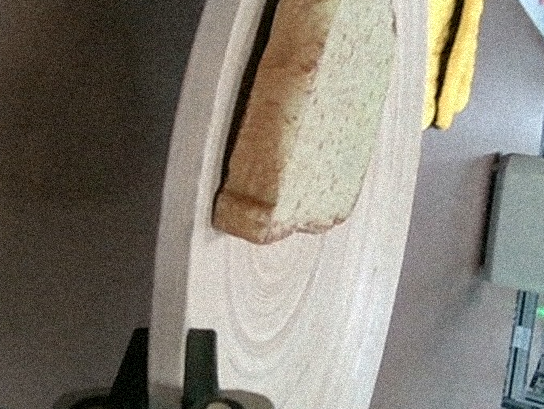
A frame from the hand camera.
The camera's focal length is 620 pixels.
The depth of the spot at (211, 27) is 0.14 metres.
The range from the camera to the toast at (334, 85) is 0.20 metres.
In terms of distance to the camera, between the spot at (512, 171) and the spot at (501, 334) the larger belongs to the spot at (501, 334).
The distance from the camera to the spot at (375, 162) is 0.35 metres.
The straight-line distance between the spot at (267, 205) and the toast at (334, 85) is 0.05 metres.
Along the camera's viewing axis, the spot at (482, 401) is 1.48 metres out.
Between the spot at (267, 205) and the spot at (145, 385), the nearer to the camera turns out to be the spot at (145, 385).
